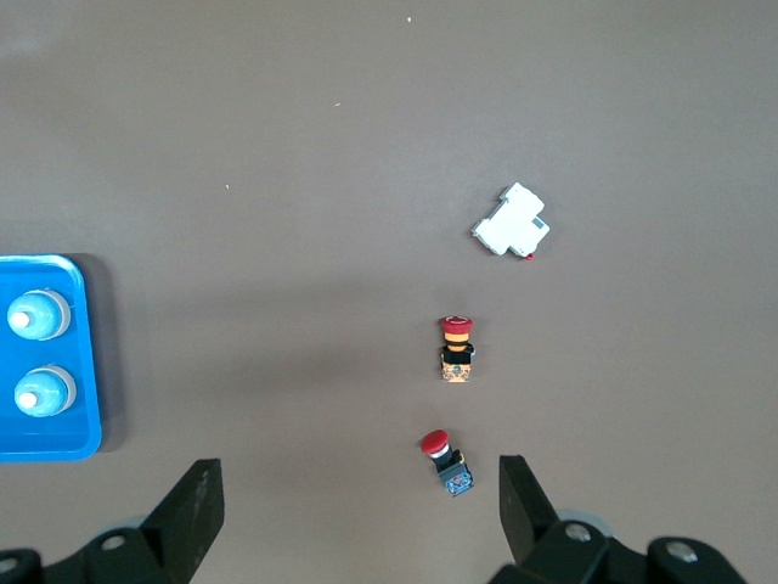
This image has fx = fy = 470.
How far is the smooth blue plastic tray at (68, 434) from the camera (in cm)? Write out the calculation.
Actual span ≈ 26.3 cm
Edge pixels: (51, 256), (51, 460)
Span in pixels = 460 - 256 = 204 px
Depth = focal length * actual span / span in pixels = 470 * 26.3 / 204 = 60.6 cm
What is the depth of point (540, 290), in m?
0.589
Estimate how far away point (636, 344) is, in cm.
59.6
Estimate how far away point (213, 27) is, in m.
0.552
